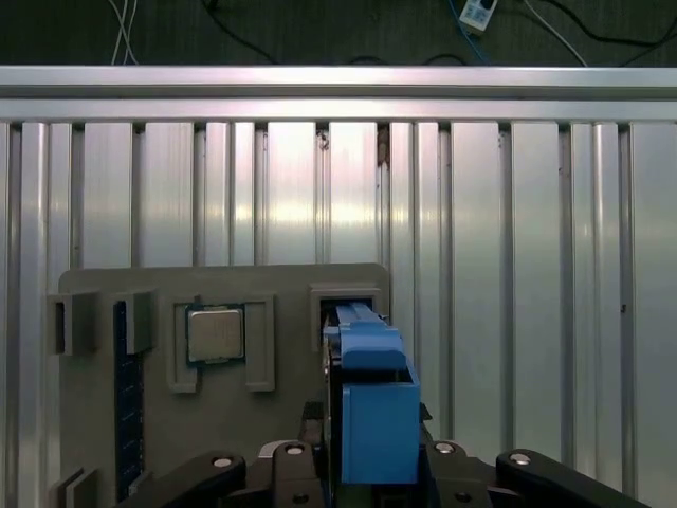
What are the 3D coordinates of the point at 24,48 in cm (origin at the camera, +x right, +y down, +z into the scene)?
(-84.6, -57.3, 112.9)

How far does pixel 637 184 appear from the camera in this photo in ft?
0.902

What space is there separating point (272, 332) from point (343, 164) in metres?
0.116

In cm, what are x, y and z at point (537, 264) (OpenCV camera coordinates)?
(13.2, 0.3, 27.3)

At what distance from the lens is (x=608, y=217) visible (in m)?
0.274

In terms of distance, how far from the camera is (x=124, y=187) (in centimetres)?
27.1

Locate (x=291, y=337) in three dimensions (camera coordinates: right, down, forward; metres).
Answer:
(-0.027, 0.048, 0.259)

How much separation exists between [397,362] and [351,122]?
0.198 meters

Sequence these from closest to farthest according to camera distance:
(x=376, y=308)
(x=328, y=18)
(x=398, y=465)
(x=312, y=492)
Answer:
(x=312, y=492)
(x=398, y=465)
(x=376, y=308)
(x=328, y=18)

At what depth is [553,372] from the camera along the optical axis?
0.271 m

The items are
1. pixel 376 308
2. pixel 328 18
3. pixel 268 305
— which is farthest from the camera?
pixel 328 18

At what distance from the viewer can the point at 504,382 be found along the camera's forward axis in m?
0.272

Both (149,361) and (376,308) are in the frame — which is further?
(149,361)

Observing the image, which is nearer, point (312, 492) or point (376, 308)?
point (312, 492)

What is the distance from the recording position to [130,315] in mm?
238

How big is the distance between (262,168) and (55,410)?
0.672 feet

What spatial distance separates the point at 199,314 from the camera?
249 mm

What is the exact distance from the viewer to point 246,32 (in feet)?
3.664

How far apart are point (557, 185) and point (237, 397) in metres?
0.247

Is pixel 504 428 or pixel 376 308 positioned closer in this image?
pixel 376 308

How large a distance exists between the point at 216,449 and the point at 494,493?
201mm

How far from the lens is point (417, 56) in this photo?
3.668ft

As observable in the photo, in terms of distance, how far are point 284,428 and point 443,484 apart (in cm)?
18.1
